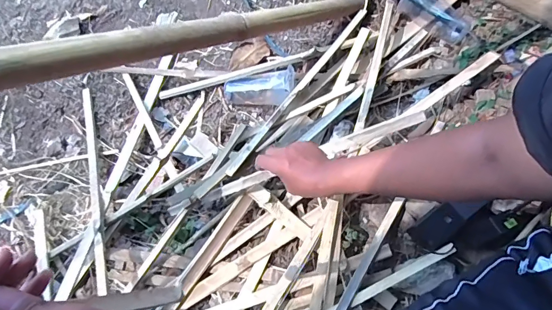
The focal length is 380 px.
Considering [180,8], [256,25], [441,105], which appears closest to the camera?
[256,25]

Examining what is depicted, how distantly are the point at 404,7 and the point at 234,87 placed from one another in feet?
1.442

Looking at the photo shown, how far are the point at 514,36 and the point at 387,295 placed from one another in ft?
2.138

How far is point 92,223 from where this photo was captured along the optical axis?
0.737 metres

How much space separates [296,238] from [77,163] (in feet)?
1.658

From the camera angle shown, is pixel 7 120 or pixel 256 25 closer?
pixel 256 25

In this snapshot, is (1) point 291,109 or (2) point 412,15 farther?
(2) point 412,15

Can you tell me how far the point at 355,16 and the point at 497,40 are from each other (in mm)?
335

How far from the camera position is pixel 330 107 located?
82.4 cm

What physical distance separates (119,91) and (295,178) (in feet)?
1.739

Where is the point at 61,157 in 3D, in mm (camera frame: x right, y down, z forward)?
(-475, 6, 846)

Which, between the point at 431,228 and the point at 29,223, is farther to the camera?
the point at 29,223

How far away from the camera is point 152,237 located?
782 mm

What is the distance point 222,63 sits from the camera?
3.038 ft

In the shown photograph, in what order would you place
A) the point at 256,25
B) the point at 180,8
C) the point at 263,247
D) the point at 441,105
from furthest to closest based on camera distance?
1. the point at 180,8
2. the point at 441,105
3. the point at 263,247
4. the point at 256,25

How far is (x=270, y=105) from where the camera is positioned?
0.869 m

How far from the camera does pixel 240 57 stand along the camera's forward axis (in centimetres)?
89.6

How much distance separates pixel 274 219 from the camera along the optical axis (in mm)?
762

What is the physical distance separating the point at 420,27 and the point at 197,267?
0.737 meters

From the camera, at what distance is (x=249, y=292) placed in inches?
28.57

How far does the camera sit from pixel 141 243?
0.779 metres

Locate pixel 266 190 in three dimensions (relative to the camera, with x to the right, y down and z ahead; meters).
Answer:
(-0.018, 0.070, 0.743)

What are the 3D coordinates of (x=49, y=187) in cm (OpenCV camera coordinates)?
(-48.7, 6.9, 82.2)
